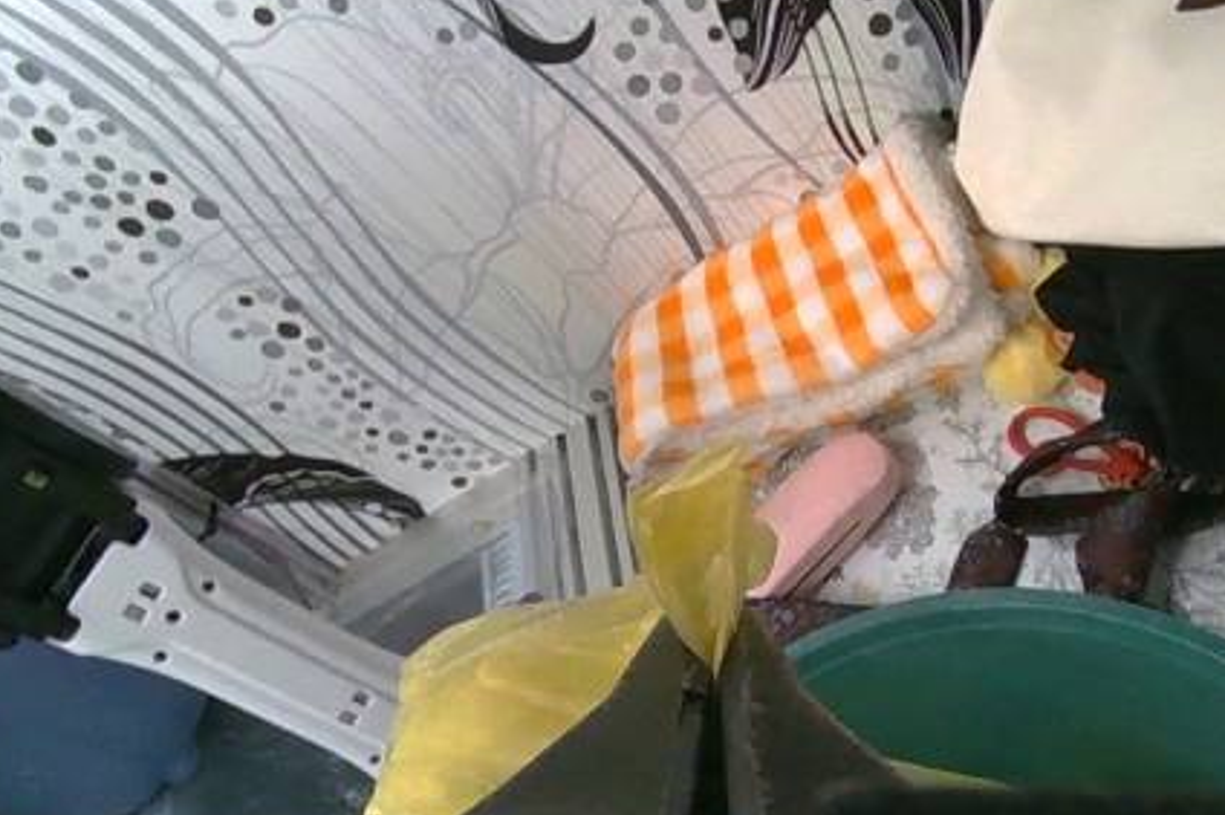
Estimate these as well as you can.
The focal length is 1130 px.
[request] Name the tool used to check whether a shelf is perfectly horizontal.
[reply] A spirit level
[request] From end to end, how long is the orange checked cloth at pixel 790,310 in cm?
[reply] 26.0
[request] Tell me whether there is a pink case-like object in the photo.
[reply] Yes, a long pink object with rounded ends, like a case, lies near the middle.
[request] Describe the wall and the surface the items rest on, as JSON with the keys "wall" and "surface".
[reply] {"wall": "white with black and grey dots, curved lines and branch-like patterns", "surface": "white with a grey plant-like print"}
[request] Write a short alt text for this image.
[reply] A gripper holds a crumpled yellow plastic bag beside a green tub, with a folded checked cloth and other items behind it.
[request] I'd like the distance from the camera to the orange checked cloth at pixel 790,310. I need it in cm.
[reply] 70.8
